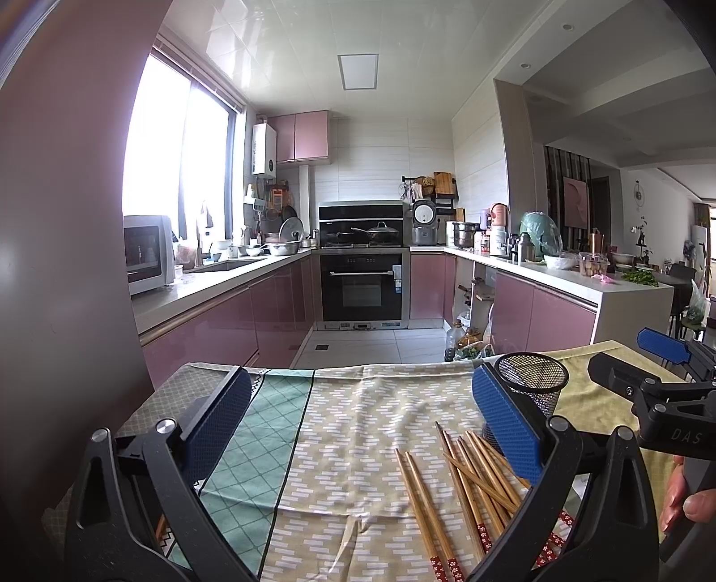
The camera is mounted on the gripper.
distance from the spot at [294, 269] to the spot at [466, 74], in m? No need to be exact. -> about 2.18 meters
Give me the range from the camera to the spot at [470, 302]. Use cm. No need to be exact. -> about 192 centimeters
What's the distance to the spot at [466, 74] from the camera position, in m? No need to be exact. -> about 1.65 meters
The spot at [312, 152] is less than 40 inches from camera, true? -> no
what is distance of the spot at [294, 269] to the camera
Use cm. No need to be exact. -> about 202 centimeters
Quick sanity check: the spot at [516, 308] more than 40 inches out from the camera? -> yes
